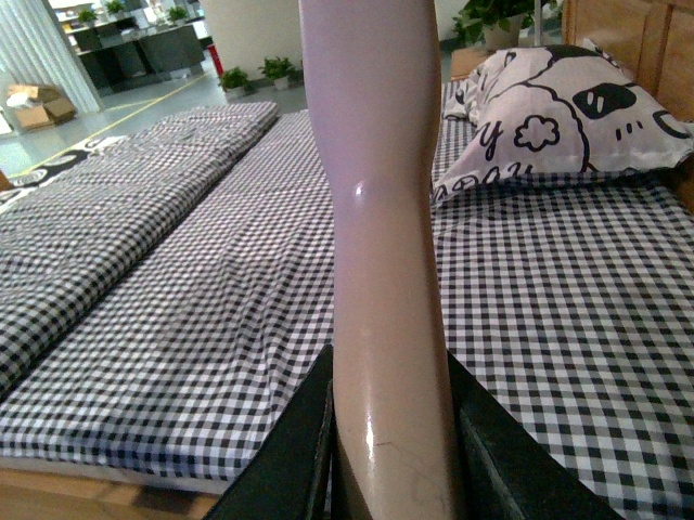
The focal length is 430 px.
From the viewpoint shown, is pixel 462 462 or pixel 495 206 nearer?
pixel 462 462

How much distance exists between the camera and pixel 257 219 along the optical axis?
987 millimetres

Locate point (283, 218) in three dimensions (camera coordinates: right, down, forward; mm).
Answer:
(-142, -103, 963)

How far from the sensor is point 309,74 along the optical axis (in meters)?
0.12

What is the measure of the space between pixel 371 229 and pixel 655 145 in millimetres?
794

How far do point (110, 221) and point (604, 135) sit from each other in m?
1.02

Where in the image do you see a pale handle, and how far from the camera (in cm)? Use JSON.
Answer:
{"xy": [374, 163], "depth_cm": 10.3}

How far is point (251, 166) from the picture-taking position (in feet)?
4.22

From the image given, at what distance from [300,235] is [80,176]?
34.77 inches

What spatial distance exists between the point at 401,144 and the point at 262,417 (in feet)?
1.61

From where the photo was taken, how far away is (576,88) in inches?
29.74

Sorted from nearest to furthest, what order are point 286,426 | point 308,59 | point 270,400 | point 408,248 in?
point 286,426
point 408,248
point 308,59
point 270,400

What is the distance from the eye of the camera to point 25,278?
84.6cm

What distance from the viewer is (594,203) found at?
2.440 ft

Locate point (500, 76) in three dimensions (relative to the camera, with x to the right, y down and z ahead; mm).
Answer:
(322, -397, 903)

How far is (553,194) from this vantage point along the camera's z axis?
2.620ft

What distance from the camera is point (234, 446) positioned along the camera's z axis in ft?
1.68

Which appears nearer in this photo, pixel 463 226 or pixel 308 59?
pixel 308 59
